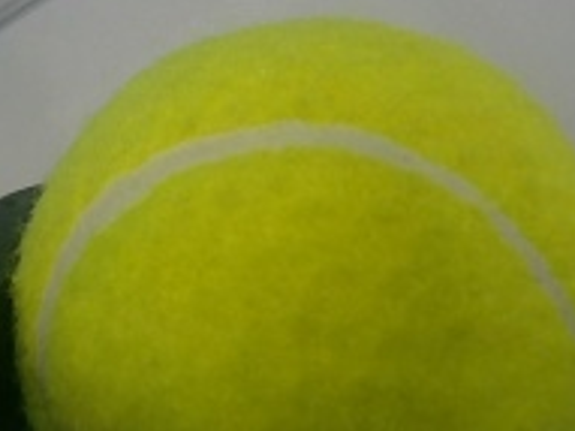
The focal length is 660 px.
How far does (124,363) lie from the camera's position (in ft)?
0.200

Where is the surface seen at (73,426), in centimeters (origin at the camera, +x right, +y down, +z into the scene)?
(-2.2, 2.1, 6.4)

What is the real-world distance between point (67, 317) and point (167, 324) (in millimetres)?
11

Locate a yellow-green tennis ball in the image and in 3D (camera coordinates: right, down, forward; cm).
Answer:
(320,314), at (0.3, 0.9, 6.0)

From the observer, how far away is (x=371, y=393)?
6.0cm

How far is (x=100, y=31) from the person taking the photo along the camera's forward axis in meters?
0.237

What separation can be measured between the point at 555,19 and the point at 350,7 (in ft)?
0.211

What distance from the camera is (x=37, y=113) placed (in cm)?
22.6

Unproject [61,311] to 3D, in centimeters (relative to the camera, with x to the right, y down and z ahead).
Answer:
(-2.3, 1.0, 6.5)

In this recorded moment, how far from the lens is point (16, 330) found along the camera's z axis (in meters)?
0.073

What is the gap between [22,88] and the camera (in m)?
0.231

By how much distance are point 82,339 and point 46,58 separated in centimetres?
19.8

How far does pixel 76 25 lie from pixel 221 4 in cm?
5.5

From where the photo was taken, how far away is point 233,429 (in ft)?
0.194

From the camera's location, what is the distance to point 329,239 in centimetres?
6.0
